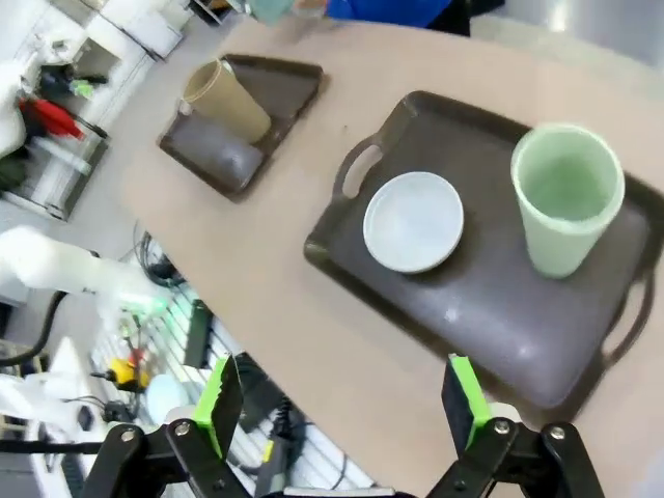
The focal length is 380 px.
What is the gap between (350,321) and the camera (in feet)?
1.527

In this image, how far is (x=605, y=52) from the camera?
1176 mm

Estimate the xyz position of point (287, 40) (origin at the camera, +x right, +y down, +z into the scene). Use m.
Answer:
(-0.108, -0.479, 0.732)

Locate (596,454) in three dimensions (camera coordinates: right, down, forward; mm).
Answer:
(270, 205, 286)

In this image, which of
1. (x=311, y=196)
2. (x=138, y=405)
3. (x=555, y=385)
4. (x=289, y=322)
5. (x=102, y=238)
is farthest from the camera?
(x=102, y=238)

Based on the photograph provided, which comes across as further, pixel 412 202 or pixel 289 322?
pixel 289 322

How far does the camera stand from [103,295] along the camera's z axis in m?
0.764

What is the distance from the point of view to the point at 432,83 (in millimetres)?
515

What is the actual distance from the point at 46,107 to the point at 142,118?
1099 mm

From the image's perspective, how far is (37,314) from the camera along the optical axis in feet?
9.545

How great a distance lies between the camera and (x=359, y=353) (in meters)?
0.447

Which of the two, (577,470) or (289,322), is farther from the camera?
(289,322)

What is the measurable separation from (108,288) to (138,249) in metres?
0.209

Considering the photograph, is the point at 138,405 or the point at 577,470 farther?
the point at 138,405

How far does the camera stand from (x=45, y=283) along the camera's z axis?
588 mm

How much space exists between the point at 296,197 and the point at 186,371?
475mm

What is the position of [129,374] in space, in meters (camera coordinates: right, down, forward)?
(-0.487, 0.272, 0.761)

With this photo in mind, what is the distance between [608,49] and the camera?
1.171 meters

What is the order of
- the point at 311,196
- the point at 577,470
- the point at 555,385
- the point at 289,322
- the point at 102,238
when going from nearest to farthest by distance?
the point at 577,470, the point at 555,385, the point at 289,322, the point at 311,196, the point at 102,238

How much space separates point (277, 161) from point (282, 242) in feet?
0.505

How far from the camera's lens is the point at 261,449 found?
61.9 centimetres

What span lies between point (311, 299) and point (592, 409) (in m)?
0.371

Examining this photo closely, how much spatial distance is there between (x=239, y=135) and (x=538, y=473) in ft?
2.161
